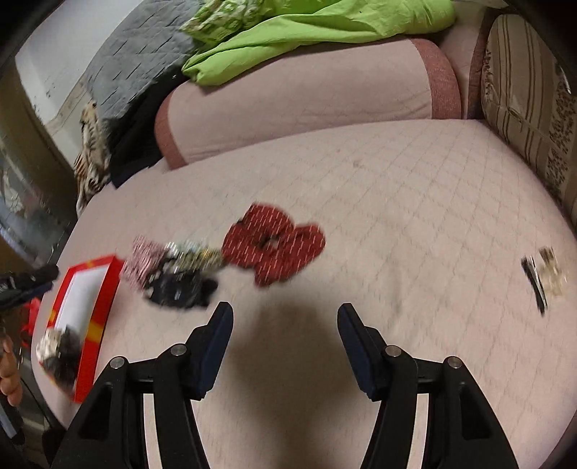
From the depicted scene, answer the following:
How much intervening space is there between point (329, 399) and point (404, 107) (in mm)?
507

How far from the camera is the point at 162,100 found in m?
0.461

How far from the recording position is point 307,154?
34.4cm

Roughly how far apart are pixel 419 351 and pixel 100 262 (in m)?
0.487

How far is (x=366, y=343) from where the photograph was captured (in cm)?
7.8

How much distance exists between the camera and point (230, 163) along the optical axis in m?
0.406

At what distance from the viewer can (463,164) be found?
233mm

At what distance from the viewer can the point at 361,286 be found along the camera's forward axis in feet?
0.613

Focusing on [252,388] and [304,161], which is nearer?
[252,388]

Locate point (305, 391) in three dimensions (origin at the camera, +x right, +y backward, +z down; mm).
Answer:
(17, -147, 112)

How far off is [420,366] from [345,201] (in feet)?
0.705

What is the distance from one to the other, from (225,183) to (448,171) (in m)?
0.353

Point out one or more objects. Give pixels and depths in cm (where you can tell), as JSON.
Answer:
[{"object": "black gauzy scrunchie", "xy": [63, 352]}, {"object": "red dotted scrunchie", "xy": [274, 245], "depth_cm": 21.8}]

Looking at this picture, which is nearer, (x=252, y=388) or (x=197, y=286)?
(x=252, y=388)

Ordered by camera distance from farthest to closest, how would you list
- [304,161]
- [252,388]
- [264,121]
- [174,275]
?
[264,121], [304,161], [174,275], [252,388]

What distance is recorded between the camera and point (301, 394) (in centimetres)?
14.6

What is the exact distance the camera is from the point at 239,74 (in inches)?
14.45

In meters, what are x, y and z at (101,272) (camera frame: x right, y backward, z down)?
(-0.350, -0.315, 0.047)
